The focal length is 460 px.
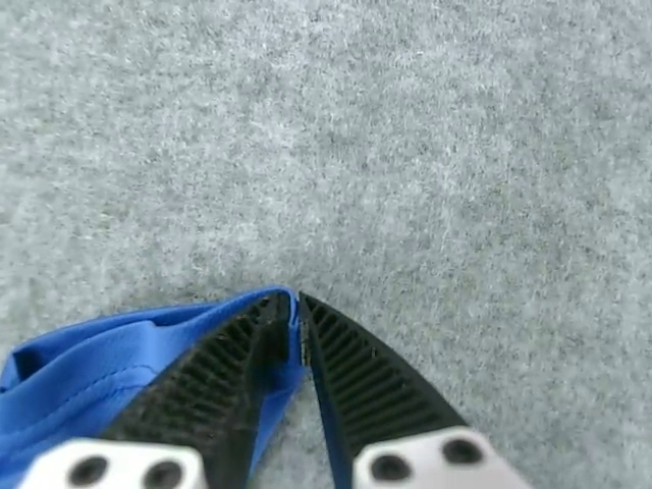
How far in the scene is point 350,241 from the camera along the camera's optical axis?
156mm

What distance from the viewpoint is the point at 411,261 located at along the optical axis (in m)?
0.158

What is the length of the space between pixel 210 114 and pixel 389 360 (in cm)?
10.0

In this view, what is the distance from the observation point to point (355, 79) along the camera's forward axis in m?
0.159

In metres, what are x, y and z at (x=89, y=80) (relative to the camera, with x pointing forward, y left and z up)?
(0.152, 0.075, 0.051)

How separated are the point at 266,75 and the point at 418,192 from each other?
0.213 feet

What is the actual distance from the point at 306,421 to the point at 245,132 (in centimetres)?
9.7

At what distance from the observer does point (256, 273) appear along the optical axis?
153 mm

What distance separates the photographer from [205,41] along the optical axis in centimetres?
15.6

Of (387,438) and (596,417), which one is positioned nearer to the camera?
(387,438)

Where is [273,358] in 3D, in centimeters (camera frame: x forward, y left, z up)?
(12.2, 1.2, -3.2)

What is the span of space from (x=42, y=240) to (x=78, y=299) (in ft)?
0.072

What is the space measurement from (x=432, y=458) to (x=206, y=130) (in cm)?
12.0

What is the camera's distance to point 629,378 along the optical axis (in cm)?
16.4

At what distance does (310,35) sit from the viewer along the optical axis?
0.159m

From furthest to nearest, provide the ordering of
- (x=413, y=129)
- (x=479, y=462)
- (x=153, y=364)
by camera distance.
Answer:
(x=413, y=129)
(x=153, y=364)
(x=479, y=462)

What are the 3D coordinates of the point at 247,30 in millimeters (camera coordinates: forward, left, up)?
(157, 25, 70)

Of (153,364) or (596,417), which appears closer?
(153,364)

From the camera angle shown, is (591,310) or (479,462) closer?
(479,462)

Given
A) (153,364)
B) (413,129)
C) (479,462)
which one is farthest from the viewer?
(413,129)

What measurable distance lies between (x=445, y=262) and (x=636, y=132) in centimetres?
8.6

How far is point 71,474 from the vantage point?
0.234ft

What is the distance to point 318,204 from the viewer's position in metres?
0.156
